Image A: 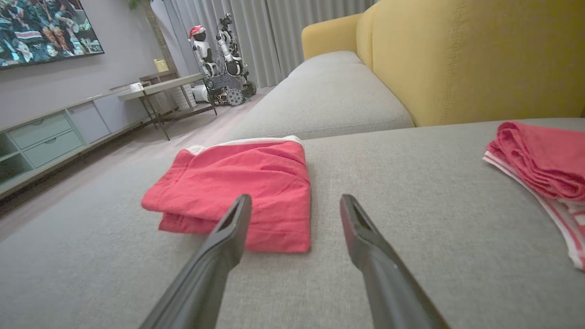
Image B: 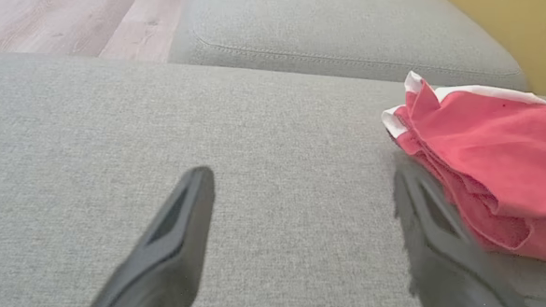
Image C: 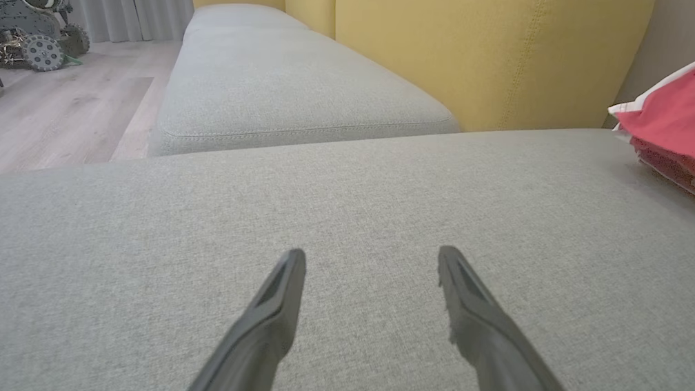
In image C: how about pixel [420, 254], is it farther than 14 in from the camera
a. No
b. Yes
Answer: a
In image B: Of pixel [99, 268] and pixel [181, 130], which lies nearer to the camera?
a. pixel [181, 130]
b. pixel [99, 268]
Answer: b
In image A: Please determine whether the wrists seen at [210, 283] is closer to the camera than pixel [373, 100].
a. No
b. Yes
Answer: b
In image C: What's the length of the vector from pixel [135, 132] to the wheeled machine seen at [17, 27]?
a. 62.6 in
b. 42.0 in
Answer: a
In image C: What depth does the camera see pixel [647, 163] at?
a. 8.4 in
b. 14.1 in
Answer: b
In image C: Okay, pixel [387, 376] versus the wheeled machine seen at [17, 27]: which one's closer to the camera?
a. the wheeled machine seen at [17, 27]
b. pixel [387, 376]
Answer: b
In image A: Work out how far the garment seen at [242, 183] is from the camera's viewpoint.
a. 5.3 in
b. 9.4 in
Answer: b
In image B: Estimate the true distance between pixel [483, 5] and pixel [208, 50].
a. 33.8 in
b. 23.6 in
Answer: b
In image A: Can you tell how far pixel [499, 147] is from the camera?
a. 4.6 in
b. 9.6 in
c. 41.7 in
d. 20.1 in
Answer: b
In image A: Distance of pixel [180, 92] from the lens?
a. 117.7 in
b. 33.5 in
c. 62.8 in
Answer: a
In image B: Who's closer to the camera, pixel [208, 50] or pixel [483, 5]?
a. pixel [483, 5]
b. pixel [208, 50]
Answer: b
